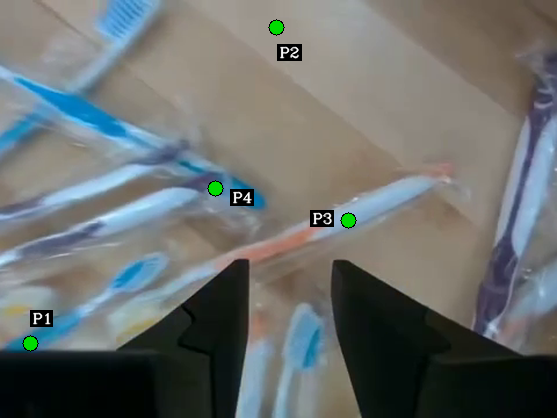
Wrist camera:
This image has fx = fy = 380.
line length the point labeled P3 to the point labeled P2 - 9.4 cm.
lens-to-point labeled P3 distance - 17.8 cm.
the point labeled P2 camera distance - 17.1 cm.
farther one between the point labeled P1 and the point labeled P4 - The point labeled P1.
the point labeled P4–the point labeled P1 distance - 14.4 cm.
